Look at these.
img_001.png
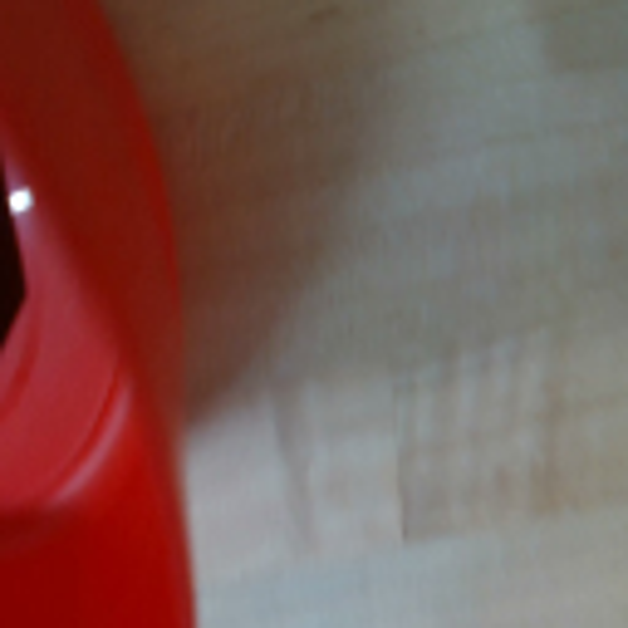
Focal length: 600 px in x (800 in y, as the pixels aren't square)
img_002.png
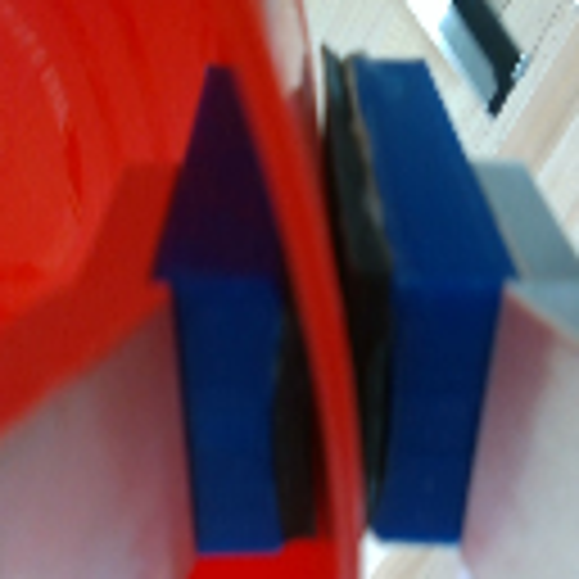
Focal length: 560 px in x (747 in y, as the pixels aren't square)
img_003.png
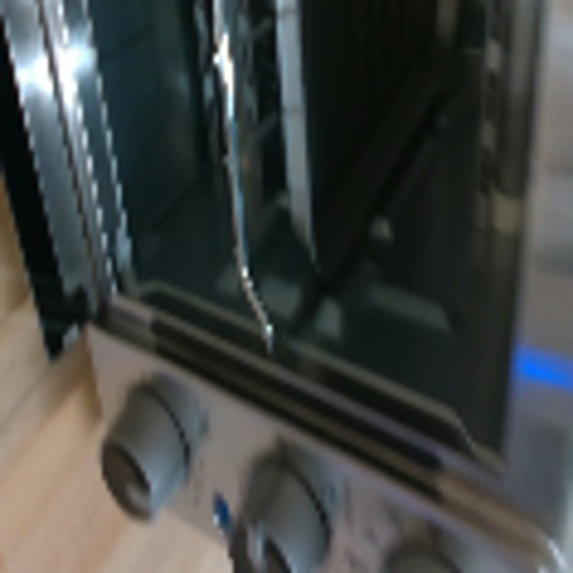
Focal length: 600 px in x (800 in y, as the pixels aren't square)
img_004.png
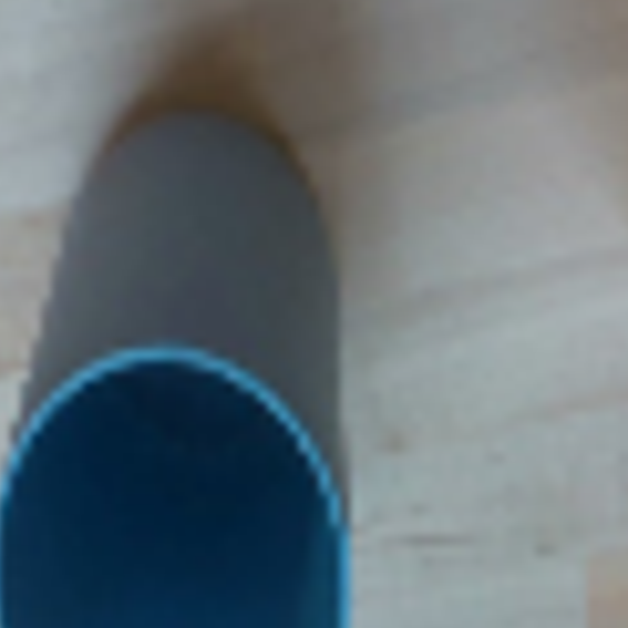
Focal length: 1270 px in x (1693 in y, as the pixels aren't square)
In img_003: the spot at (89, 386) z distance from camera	285 millimeters.
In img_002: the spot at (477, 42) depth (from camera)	329 millimeters.
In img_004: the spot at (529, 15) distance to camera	310 millimeters.
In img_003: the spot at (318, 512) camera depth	207 millimeters.
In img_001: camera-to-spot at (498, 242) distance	101 millimeters.
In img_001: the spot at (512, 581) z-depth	132 millimeters.
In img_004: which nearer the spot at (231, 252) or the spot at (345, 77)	The spot at (231, 252).
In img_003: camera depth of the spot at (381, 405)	198 millimeters.
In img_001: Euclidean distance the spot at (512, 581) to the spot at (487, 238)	63 millimeters.
